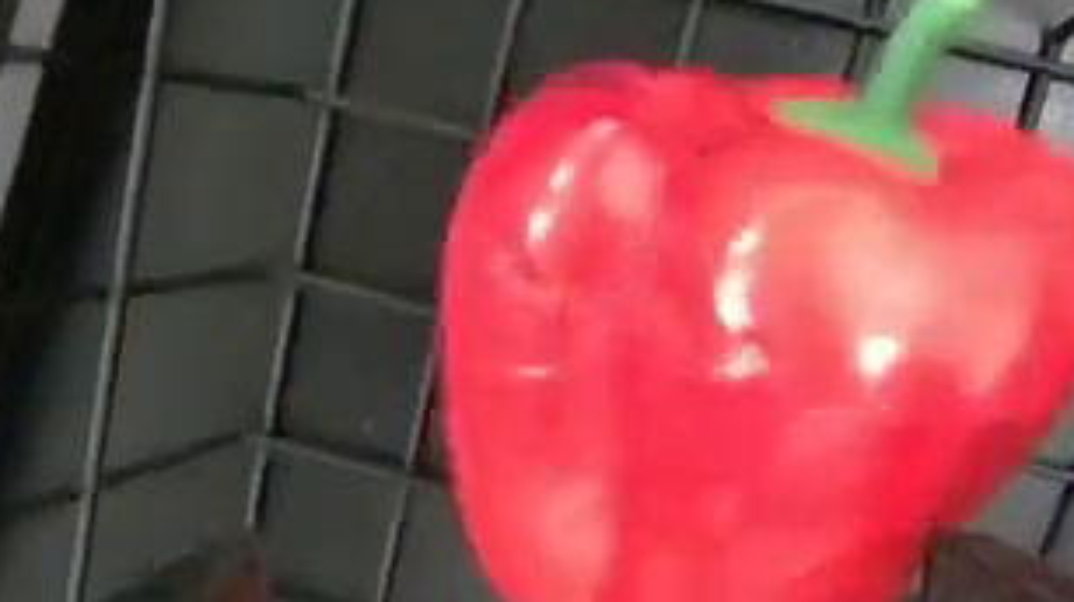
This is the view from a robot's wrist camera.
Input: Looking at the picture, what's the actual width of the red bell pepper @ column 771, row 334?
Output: about 7.2 cm
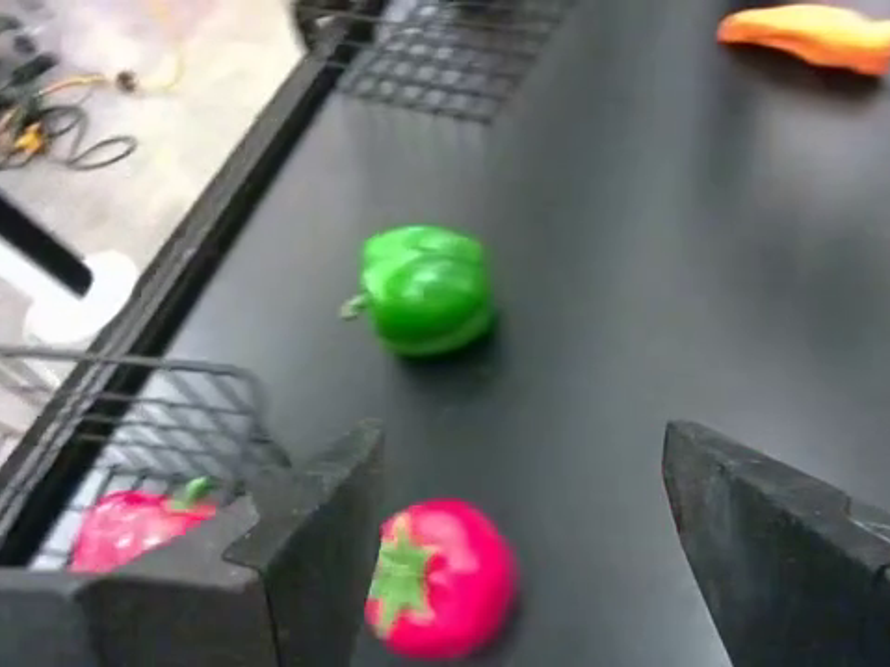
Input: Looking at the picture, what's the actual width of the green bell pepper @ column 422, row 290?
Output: about 7.4 cm
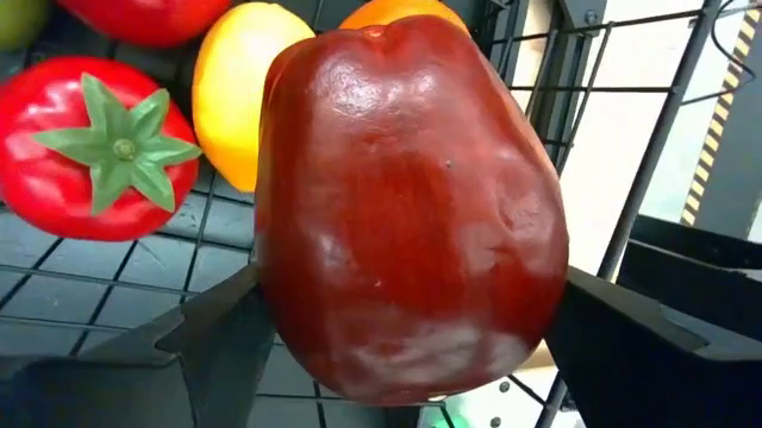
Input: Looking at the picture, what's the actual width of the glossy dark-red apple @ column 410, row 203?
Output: about 6.4 cm
